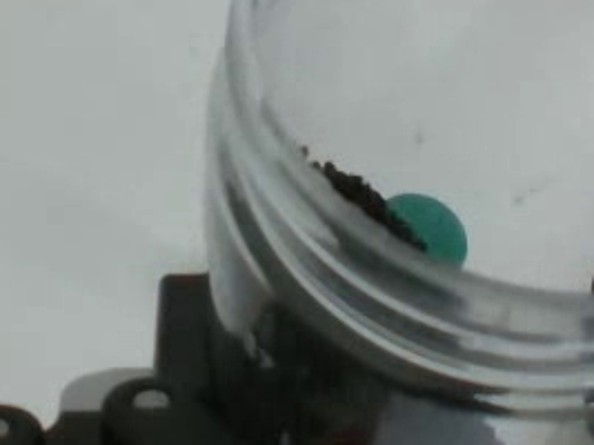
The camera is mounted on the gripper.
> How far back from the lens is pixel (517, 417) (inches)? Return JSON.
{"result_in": 5.8}
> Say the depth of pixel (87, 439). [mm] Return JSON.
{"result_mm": 148}
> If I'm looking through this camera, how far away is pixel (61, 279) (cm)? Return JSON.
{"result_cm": 50.6}
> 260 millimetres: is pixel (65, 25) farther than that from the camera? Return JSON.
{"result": true}
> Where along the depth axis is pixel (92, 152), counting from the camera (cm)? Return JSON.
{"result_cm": 54.5}
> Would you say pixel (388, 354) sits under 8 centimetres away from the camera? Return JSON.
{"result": false}
